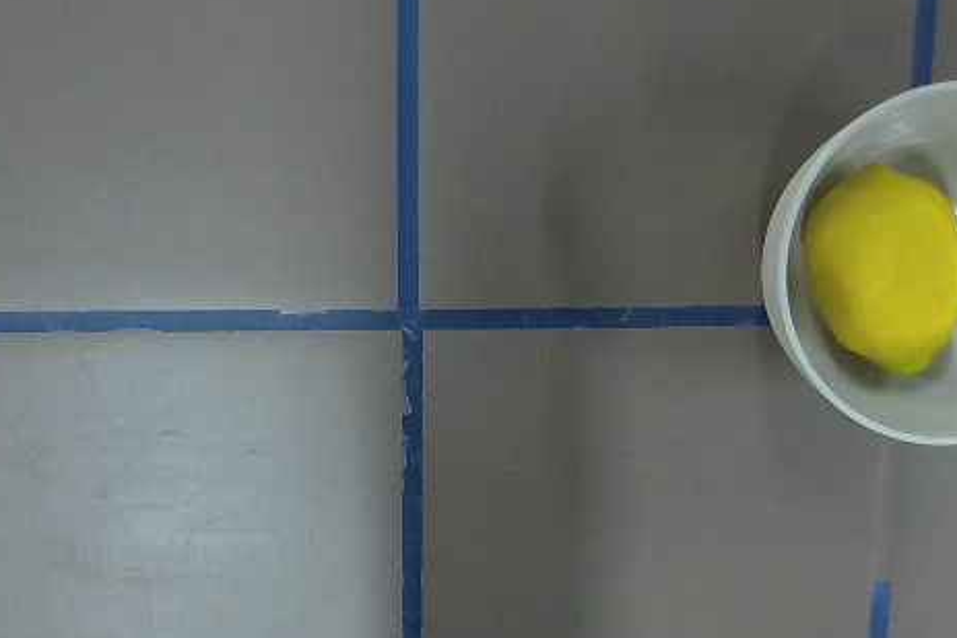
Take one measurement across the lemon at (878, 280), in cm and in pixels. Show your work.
Physical size ≈ 7.7 cm
Edges: (841, 347), (931, 187)
Size in pixels = √((931 − 841)² + (347 − 187)²) = 184 px
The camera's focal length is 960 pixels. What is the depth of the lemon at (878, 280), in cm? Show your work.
Distance from the camera = focal length × physical size / size in pixels = 960 × 7.7 / 184 = 40.2 cm
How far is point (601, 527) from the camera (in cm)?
47.8
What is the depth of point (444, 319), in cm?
46.1
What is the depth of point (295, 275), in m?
0.46
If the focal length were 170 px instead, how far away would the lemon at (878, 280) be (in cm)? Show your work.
Distance from the camera = focal length × physical size / size in pixels = 170 × 7.7 / 184 = 7.1 cm
